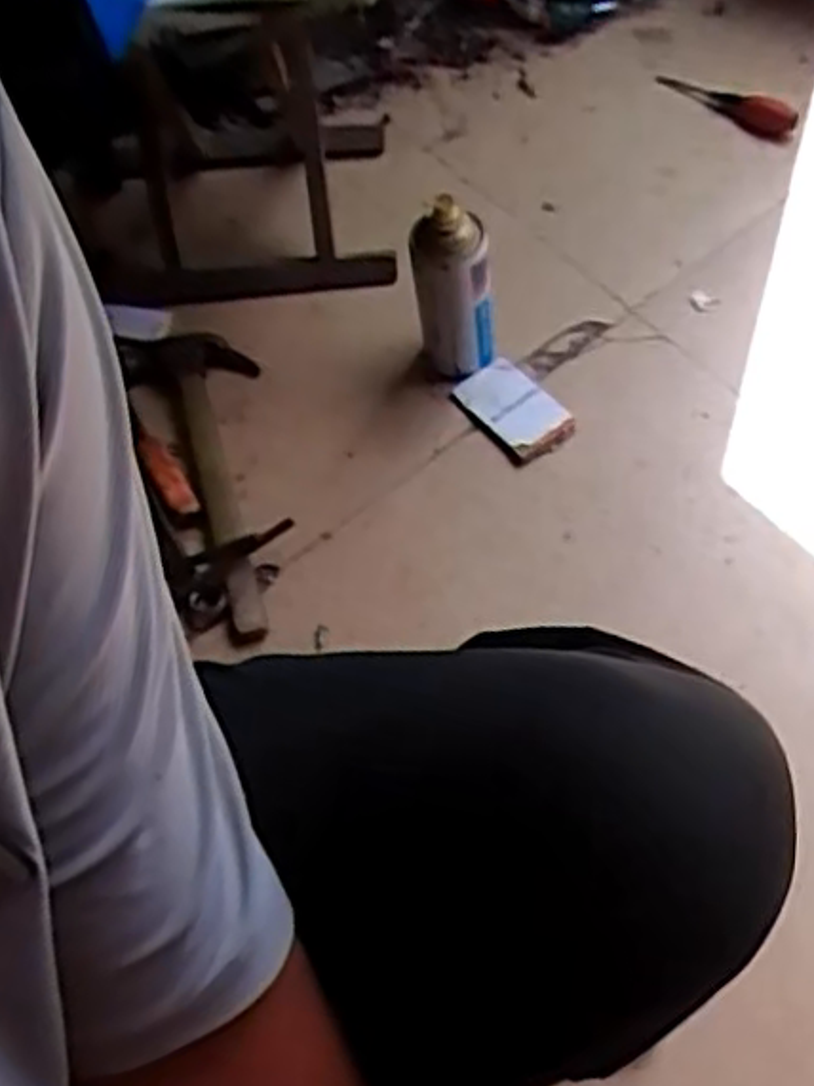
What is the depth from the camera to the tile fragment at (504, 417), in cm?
99.0
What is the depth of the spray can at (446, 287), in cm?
93.5
